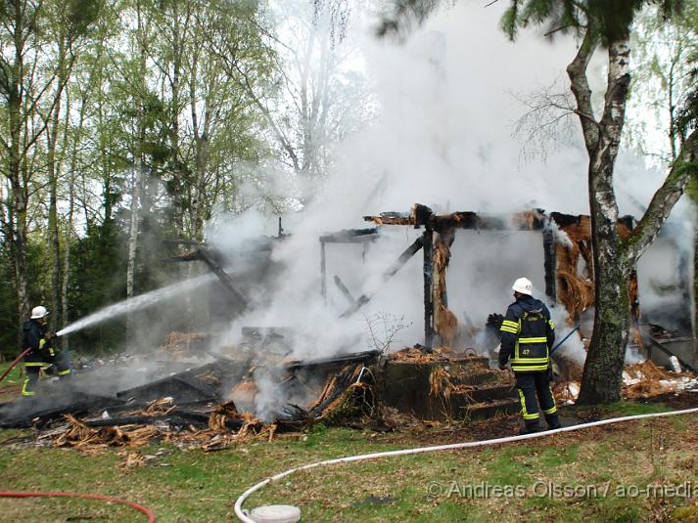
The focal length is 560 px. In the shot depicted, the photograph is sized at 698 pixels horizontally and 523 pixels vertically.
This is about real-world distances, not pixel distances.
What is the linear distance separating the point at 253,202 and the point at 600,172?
1567 cm

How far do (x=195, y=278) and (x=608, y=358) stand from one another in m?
11.9

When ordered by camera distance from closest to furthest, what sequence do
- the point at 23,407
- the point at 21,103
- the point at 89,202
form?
1. the point at 23,407
2. the point at 21,103
3. the point at 89,202

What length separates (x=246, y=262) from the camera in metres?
13.9

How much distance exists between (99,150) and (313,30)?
323 inches

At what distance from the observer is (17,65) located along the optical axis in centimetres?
1434

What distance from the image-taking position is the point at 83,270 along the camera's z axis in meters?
20.4

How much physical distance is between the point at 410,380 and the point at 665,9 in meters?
5.30

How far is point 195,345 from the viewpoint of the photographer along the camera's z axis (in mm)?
12782

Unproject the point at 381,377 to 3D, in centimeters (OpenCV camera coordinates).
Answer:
(45, 162, 786)

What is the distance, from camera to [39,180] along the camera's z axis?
20909 millimetres

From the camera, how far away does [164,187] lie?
19172 millimetres

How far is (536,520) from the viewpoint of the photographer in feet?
11.9

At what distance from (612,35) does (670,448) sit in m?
3.81

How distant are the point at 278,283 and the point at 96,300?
30.9 feet

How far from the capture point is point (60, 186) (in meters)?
19.5

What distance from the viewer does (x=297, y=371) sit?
8511mm

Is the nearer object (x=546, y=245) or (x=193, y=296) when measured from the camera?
(x=546, y=245)

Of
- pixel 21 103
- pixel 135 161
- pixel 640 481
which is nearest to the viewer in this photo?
pixel 640 481

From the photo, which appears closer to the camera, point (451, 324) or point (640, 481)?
point (640, 481)

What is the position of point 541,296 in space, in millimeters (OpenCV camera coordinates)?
(3825, 699, 11106)

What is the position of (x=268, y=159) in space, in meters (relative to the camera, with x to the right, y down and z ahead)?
(-3.02, -3.84, 21.37)

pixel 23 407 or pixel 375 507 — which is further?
pixel 23 407
